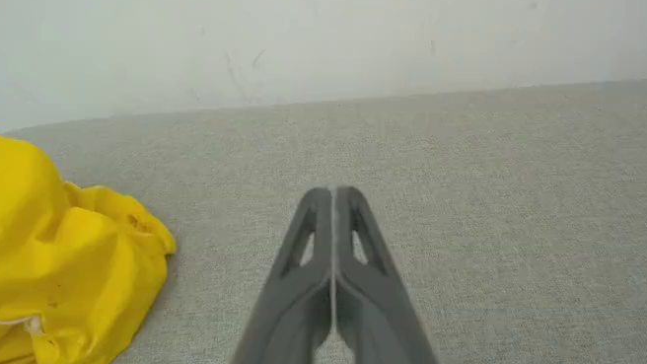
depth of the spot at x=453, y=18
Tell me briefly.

Maybe 0.581 m.

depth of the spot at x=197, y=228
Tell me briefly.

Maybe 0.336 m.

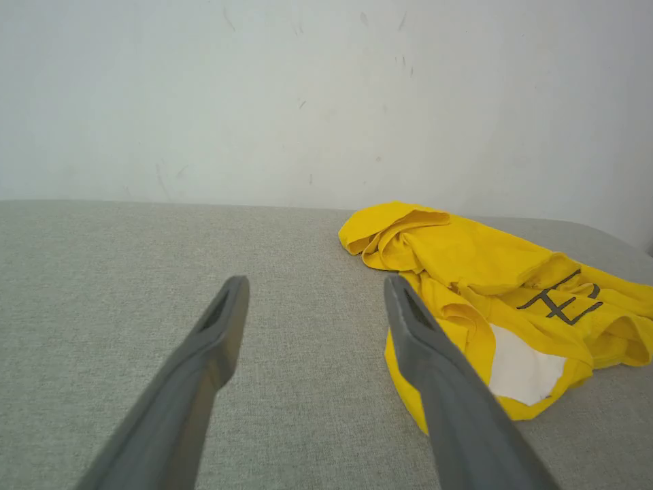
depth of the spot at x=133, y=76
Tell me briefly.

Maybe 0.482 m.

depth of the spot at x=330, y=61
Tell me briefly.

Maybe 0.519 m.

